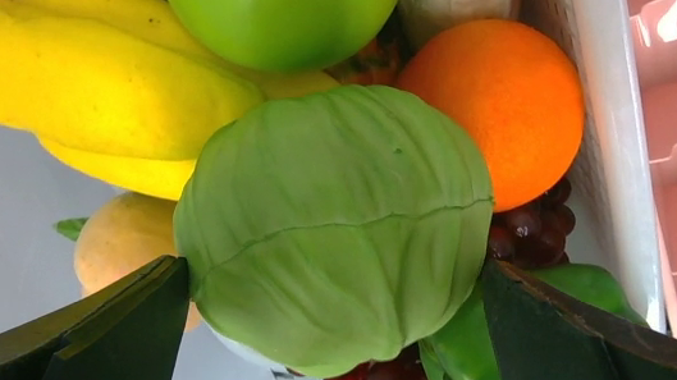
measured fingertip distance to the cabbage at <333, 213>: 3 cm
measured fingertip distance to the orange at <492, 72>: 9 cm
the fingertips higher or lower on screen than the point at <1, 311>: higher
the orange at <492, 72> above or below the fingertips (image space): above
